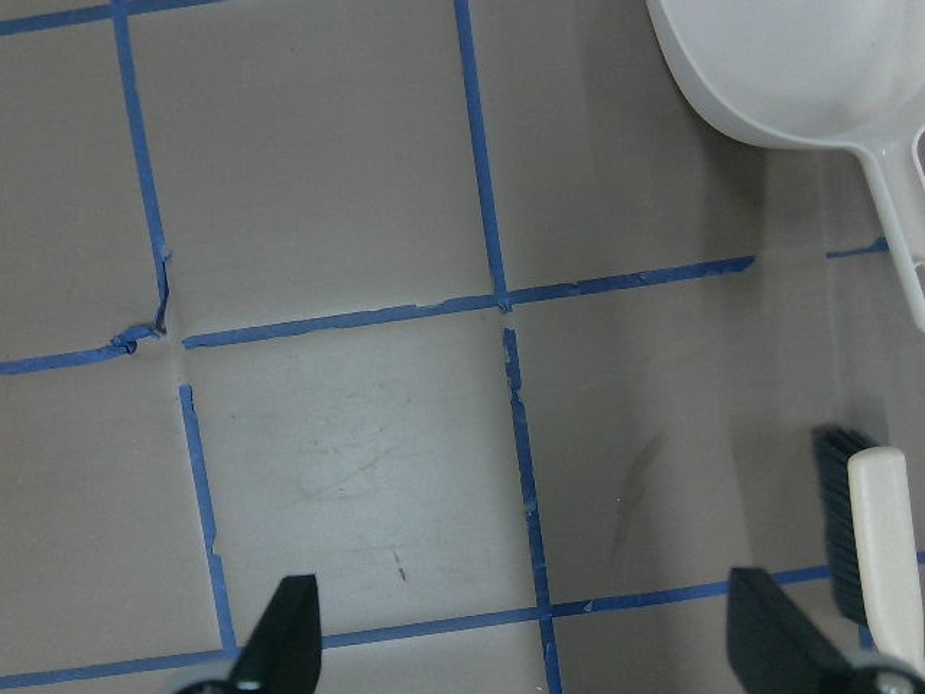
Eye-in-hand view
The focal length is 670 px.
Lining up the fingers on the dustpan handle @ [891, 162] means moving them 24.7 centimetres right and 14.3 centimetres up.
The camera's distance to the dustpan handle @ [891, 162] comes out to 41.2 centimetres.
